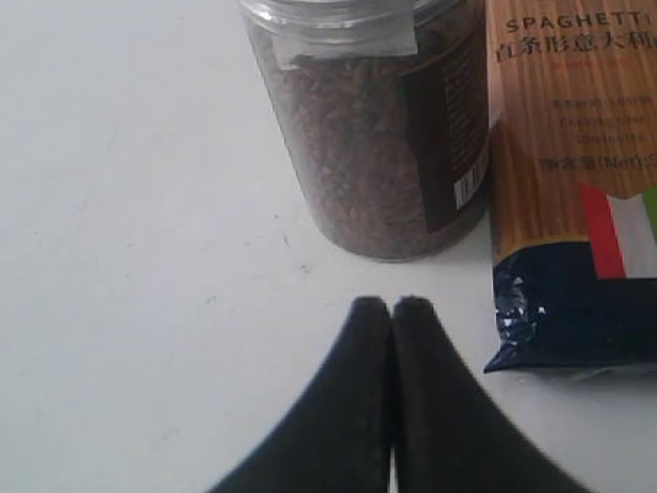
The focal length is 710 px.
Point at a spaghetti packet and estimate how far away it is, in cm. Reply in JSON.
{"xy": [602, 105], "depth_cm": 26.5}
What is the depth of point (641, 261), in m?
0.222
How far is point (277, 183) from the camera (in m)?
0.296
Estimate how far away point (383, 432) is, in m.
0.080
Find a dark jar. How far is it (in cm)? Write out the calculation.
Position in the image: (361, 90)
Opposite edges: (267, 92), (486, 19)
Apparent size = √((486 - 267)² + (92 - 19)²) = 231 px
Real size ≈ 6.8 cm
Distance = focal length · real size / apparent size = 710 · 6.8 / 231 = 20.9 cm
